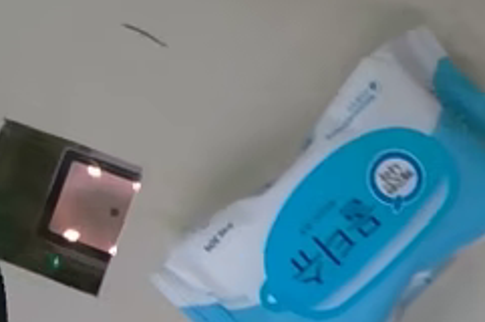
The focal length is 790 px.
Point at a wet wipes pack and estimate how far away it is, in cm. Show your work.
Pixel: (359, 220)
Opposite edges: (293, 163), (419, 290)
Span in the image = √((419 - 293)² + (290 - 163)²) = 179 px
Actual span ≈ 6.4 cm
Depth = focal length × actual span / span in the image = 790 × 6.4 / 179 = 28.2 cm
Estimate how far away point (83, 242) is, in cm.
34.8
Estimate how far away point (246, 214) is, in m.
0.283
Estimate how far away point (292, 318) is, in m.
0.278
